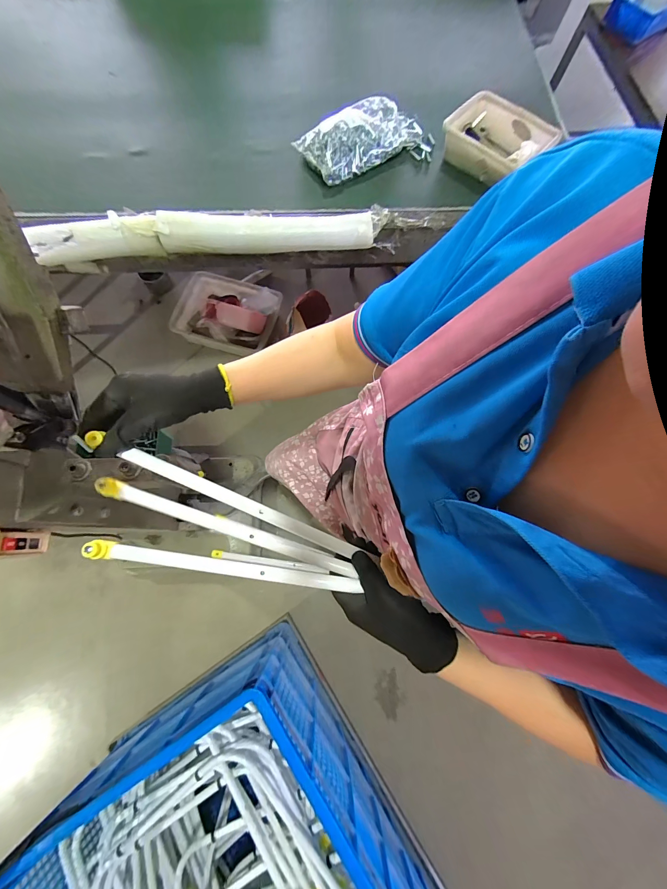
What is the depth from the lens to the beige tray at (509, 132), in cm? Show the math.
Edges: (444, 158), (562, 132)
Real span parallel to the image plane ~ 29.8 cm
Span in the image = sqrt((562 - 444)**2 + (158 - 132)**2) = 121 px
Focal length ~ 320 px
Depth = focal length * real span / span in the image = 320 * 29.8 / 121 = 78.8 cm
